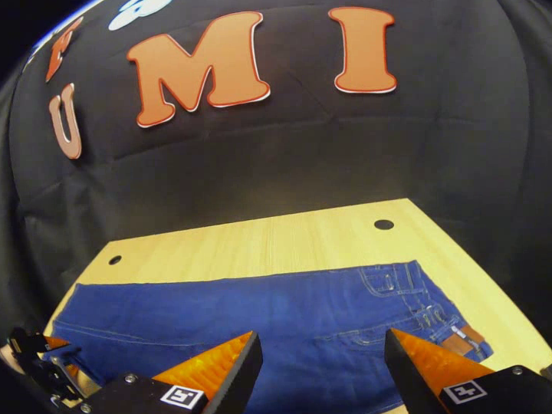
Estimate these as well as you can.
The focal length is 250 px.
Say whether point (179, 304) sits closer to the lens than the desk at (284, 241) does. Format: JSON
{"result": true}

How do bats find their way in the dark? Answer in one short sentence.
Most bats use echolocation, listening for echoes of their calls.

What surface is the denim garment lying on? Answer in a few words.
A light wooden tabletop

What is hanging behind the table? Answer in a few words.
A black cloth with letters

Looking at this photo, what's the depth of point (139, 189) in centimetres? Round it. Format: JSON
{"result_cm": 65}

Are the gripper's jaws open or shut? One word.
Open

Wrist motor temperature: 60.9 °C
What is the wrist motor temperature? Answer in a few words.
60.9 °C

